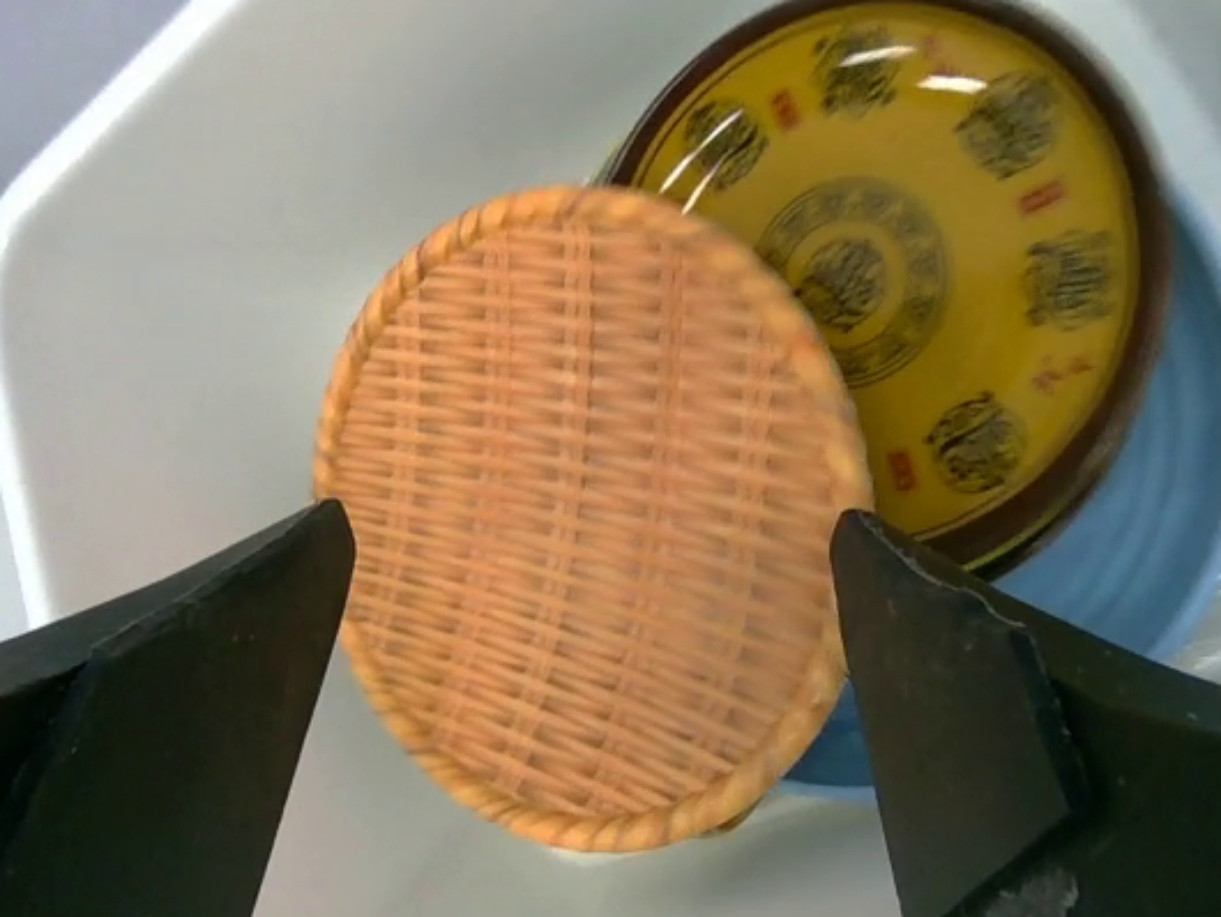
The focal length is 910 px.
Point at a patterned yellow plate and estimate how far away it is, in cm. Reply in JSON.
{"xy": [920, 153], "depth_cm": 21.7}
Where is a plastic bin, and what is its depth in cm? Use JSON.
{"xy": [434, 38], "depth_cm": 26.0}
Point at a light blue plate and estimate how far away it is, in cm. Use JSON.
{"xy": [1130, 572], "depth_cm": 20.3}
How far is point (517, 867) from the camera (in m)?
0.302
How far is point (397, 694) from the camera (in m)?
0.253
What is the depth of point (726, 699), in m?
0.209
